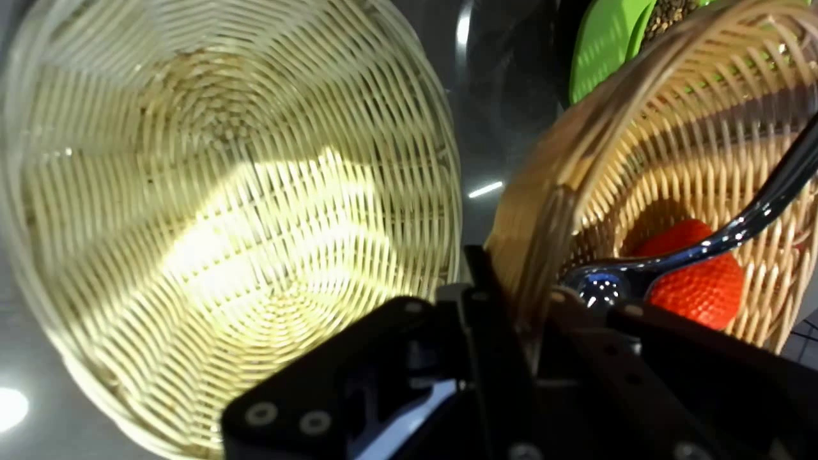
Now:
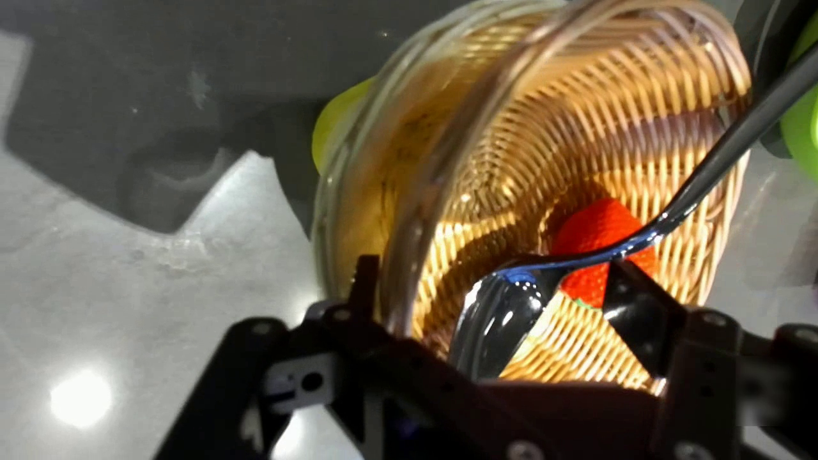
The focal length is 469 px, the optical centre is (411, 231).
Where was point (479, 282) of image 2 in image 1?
moved
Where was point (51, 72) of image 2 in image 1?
out of view
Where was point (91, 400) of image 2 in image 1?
out of view
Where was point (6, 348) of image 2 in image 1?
out of view
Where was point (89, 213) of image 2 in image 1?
out of view
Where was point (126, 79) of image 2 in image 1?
out of view
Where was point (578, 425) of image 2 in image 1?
on the gripper
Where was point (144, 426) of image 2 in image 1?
out of view
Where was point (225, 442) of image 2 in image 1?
on the gripper
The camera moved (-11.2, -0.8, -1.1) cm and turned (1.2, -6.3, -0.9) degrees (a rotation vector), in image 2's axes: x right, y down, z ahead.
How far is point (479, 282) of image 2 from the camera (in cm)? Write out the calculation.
In image 1: it moved, so can't triangulate
Estimated depth ≈ 20.2 cm
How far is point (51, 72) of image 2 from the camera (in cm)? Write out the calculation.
In image 1: out of view, so can't triangulate
Estimated depth ≈ 18.1 cm
